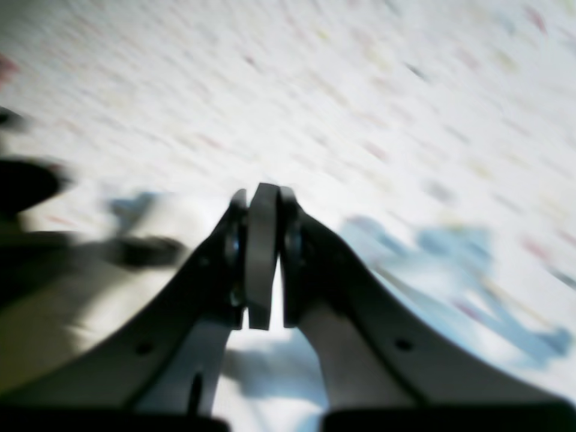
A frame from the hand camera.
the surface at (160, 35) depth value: 352mm
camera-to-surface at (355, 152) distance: 257mm
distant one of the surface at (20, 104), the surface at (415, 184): The surface at (20, 104)
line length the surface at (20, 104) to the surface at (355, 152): 390mm
